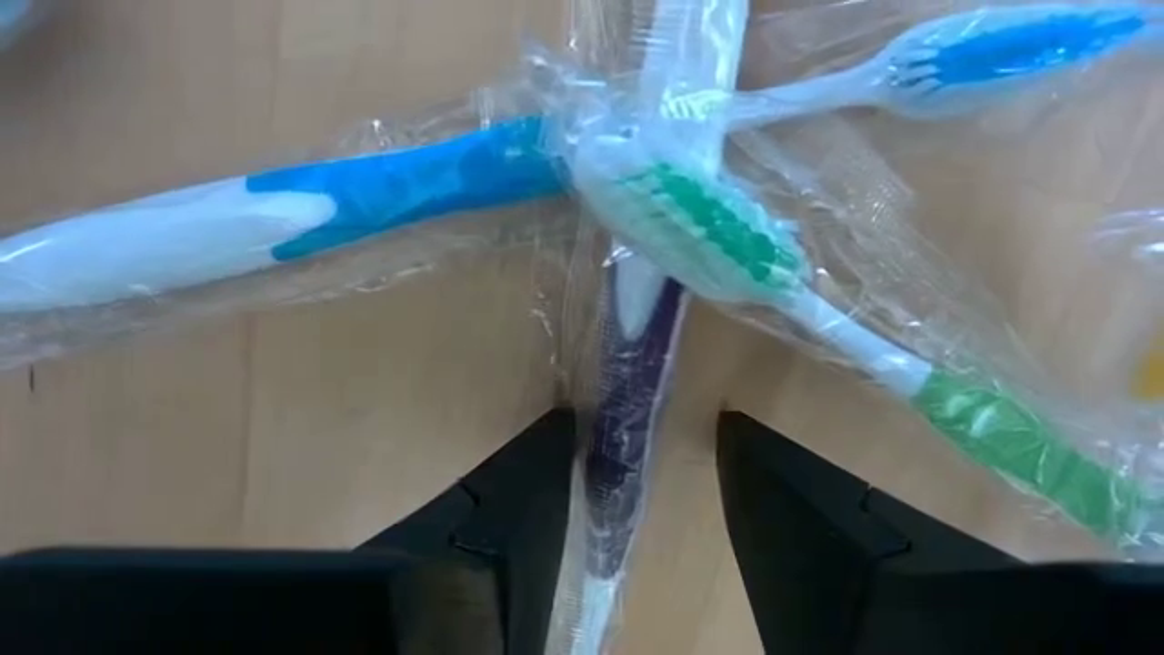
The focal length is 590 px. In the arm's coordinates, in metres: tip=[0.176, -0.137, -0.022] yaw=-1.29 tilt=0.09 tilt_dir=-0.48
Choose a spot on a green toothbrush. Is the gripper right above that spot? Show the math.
Green toothbrush: at (730, 237)
Going straight down, the gripper lands at: (641, 435)
Error right in the picture ≈ 0.008 m
Error up in the picture ≈ 0.038 m
Picture right, in the arm's axes = (cos(yaw), sin(yaw)) = (cos(-1.29), sin(-1.29)) = (0.277, -0.961)
Picture up, in the arm's axes = (-sin(yaw), cos(yaw)) = (0.961, 0.277)
Move = error right × picture right + error up × picture up = 0.008 × (0.277, -0.961) + 0.038 × (0.961, 0.277) = (0.039, 0.003) m
Goal = tip + move = (0.176, -0.137) + (0.039, 0.003) = (0.215, -0.134) m
Length of the move = √(0.039² + 0.003²) = 0.039 m
Lined up (within 0.02 m)? 0.039 ≥ 0.02, so no
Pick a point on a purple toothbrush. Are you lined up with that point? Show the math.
Purple toothbrush: at (626, 355)
Going straight down, the gripper lands at: (641, 435)
Error right in the picture ≈ -0.005 m
Error up in the picture ≈ 0.019 m
Picture right, in the arm's axes = (cos(yaw), sin(yaw)) = (cos(-1.29), sin(-1.29)) = (0.277, -0.961)
Picture up, in the arm's axes = (-sin(yaw), cos(yaw)) = (0.961, 0.277)
Move = error right × picture right + error up × picture up = -0.005 × (0.277, -0.961) + 0.019 × (0.961, 0.277) = (0.017, 0.010) m
Goal = tip + move = (0.176, -0.137) + (0.017, 0.010) = (0.193, -0.127) m
Length of the move = √(0.017² + 0.010²) = 0.01972 m
Lined up (within 0.02 m)? 0.01972 < 0.02, so yes
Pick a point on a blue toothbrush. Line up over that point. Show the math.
Blue toothbrush: at (364, 191)
Going straight down, the gripper lands at: (641, 435)
Error right in the picture ≈ -0.041 m
Error up in the picture ≈ 0.045 m
Picture right, in the arm's axes = (cos(yaw), sin(yaw)) = (cos(-1.29), sin(-1.29)) = (0.277, -0.961)
Picture up, in the arm's axes = (-sin(yaw), cos(yaw)) = (0.961, 0.277)
Move = error right × picture right + error up × picture up = -0.041 × (0.277, -0.961) + 0.045 × (0.961, 0.277) = (0.032, 0.052) m
Goal = tip + move = (0.176, -0.137) + (0.032, 0.052) = (0.208, -0.085) m
Length of the move = √(0.032² + 0.052²) = 0.061 m
Lined up to begin with (within 0.02 m)? 0.061 ≥ 0.02, so no
